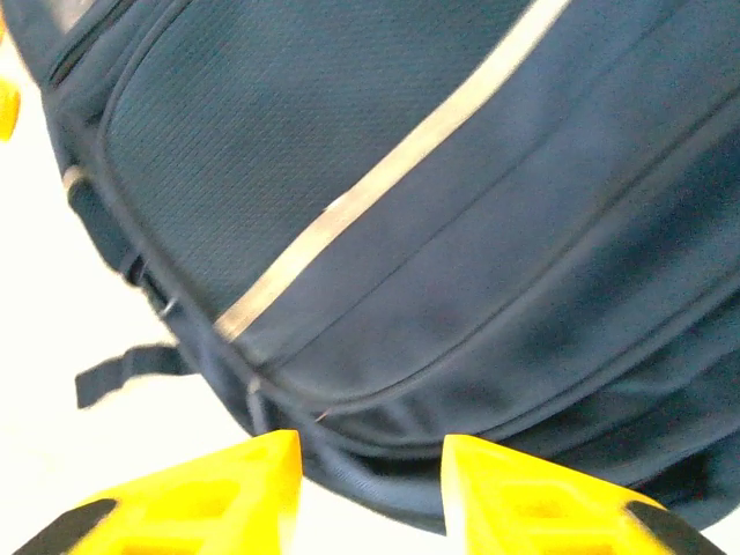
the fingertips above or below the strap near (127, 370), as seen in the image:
below
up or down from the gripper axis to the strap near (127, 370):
down
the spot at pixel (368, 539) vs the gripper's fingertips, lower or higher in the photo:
lower
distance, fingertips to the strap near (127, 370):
0.27 m
